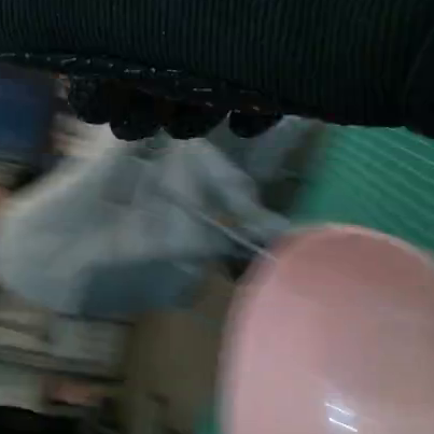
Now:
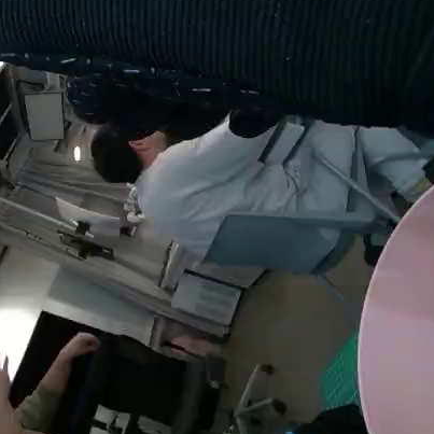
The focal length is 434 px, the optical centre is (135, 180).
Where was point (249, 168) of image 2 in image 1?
[103, 213]
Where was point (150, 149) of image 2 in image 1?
out of view
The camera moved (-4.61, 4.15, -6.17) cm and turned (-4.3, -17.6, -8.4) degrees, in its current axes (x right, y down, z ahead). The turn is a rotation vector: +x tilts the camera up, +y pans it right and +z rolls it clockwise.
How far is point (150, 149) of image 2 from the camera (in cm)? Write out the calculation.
Same point in image 1: out of view, so can't triangulate
Estimated depth ≈ 113.1 cm
